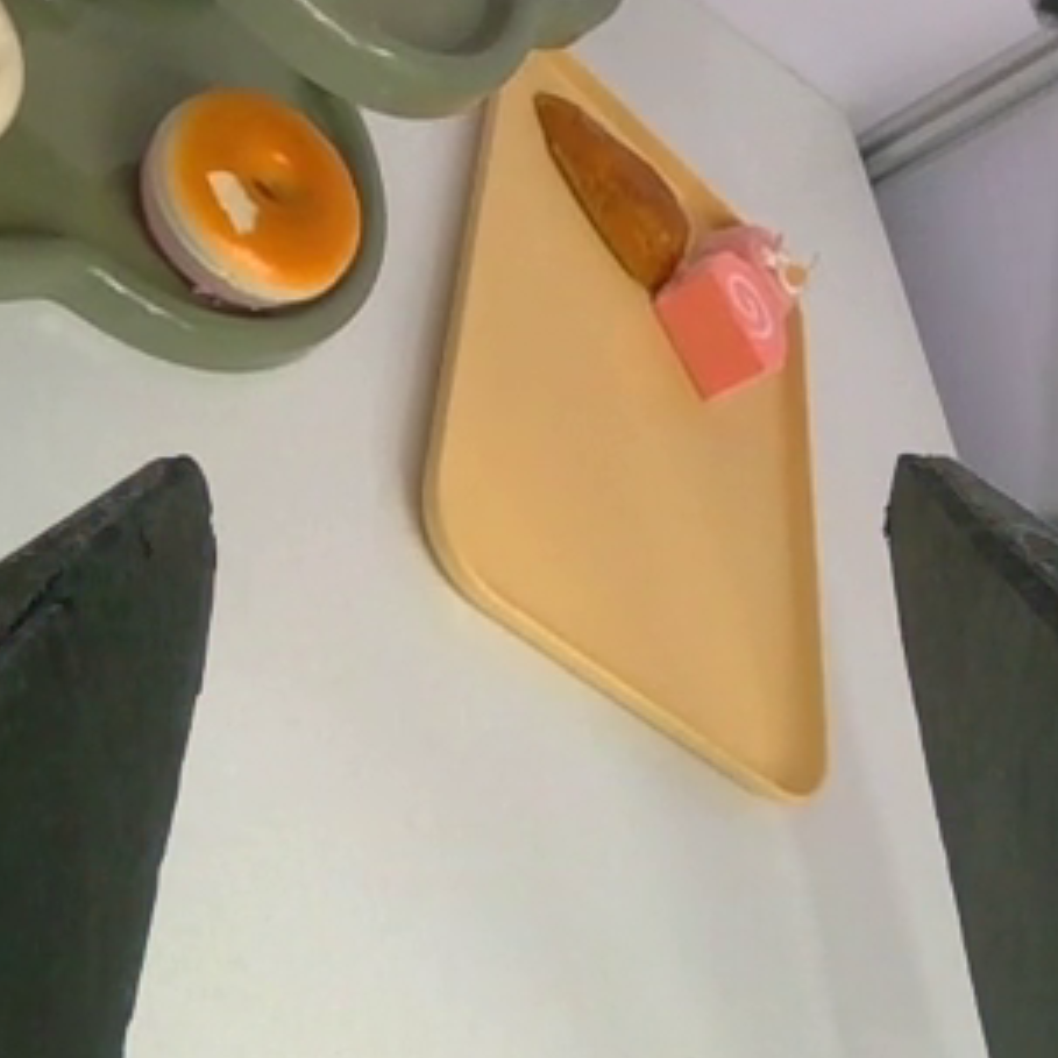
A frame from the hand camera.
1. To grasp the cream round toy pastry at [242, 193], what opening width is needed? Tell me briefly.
Somewhere near 7 cm.
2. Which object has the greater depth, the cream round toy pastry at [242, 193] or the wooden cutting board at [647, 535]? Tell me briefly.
The wooden cutting board.
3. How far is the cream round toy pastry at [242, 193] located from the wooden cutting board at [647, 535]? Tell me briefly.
Somewhere around 23 cm.
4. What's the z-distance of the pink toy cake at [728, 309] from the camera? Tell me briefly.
Approximately 66 cm.
